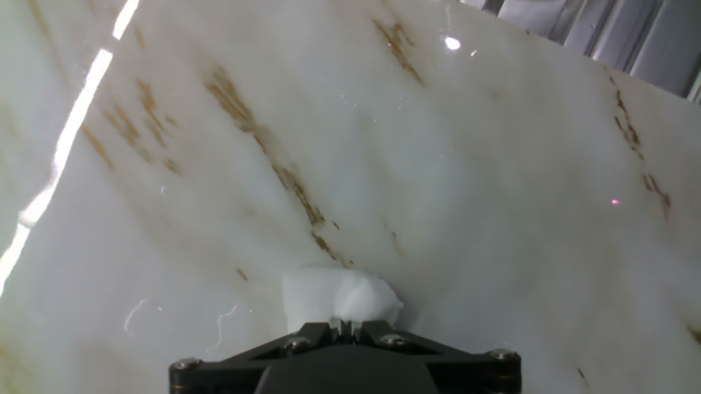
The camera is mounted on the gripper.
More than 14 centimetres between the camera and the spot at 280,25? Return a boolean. true
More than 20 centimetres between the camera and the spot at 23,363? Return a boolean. true
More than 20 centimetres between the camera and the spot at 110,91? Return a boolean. true
